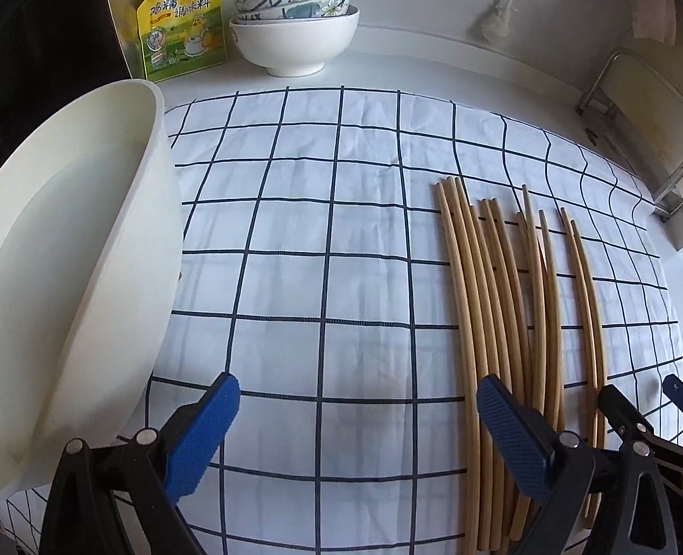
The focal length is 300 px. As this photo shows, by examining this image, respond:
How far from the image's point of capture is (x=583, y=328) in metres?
0.15

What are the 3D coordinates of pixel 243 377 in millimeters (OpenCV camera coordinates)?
(-48, 48, 134)

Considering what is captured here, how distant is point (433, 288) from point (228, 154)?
175 mm

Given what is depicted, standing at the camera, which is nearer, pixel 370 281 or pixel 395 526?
pixel 395 526

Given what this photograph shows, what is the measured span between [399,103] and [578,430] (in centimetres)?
27.4

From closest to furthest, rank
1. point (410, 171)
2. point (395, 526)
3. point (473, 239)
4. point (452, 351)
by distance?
point (395, 526)
point (452, 351)
point (473, 239)
point (410, 171)

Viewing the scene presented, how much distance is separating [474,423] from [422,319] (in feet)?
0.20

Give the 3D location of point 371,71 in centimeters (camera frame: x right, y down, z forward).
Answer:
(3.1, -23.9, 28.2)

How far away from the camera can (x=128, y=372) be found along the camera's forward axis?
9.6cm

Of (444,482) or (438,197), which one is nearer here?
(444,482)

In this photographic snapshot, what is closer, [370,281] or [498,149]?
[370,281]

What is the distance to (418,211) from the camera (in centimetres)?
18.3

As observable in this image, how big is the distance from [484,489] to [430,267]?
12.8 centimetres

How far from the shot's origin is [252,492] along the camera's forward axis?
10.8 centimetres

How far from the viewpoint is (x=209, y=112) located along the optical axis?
21.5 centimetres

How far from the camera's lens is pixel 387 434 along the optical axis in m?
0.12

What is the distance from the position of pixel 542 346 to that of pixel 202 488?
196mm

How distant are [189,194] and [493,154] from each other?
240 mm

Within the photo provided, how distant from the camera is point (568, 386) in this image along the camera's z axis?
13.4cm

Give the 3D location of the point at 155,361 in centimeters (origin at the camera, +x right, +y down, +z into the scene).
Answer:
(-10.2, 4.4, 13.4)

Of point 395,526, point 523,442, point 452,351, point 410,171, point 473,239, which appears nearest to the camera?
point 523,442

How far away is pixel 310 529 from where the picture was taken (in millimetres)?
101

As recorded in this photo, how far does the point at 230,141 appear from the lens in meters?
0.21
